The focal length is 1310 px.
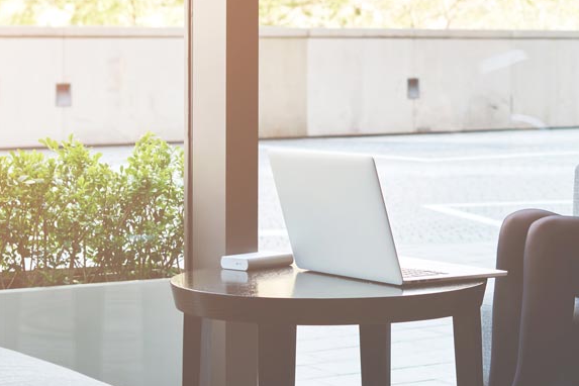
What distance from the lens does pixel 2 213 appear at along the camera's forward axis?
3.37m

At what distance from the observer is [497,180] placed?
404 centimetres

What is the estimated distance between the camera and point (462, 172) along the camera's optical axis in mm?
3957

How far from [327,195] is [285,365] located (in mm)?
340

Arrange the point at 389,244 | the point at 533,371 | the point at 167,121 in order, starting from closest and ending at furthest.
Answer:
the point at 389,244, the point at 533,371, the point at 167,121

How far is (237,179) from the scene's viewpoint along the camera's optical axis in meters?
3.31

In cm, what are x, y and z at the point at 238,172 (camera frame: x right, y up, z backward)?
(-13, 5, -331)

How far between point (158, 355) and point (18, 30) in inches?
35.1

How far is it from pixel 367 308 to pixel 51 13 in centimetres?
140

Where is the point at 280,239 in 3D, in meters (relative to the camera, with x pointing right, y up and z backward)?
(-0.02, -0.13, -3.56)

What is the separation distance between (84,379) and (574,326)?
45.8 inches

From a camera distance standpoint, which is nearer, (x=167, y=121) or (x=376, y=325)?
(x=376, y=325)

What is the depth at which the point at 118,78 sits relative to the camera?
3.45 metres

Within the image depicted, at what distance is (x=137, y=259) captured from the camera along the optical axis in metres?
3.50

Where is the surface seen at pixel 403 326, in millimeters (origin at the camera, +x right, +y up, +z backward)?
(388, -454, -4454)

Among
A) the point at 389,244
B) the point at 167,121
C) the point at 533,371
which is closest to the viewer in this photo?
the point at 389,244

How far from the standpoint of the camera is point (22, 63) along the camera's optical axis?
3.33 metres

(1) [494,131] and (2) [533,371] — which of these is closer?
(2) [533,371]

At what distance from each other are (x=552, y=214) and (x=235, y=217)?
79 centimetres

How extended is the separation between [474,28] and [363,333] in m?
1.38

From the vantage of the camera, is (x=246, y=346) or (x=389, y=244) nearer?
(x=389, y=244)

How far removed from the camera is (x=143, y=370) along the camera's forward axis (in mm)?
3377

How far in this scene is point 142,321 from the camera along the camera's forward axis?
338 centimetres
